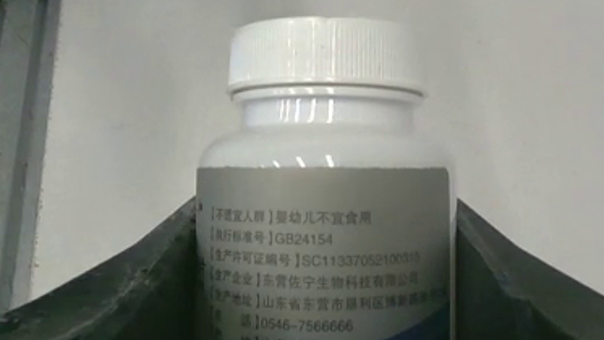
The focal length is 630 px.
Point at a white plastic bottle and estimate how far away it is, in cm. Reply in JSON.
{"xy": [326, 310], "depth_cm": 9.8}
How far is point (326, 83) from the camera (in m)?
0.106
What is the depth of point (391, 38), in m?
0.110
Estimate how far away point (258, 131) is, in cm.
10.9
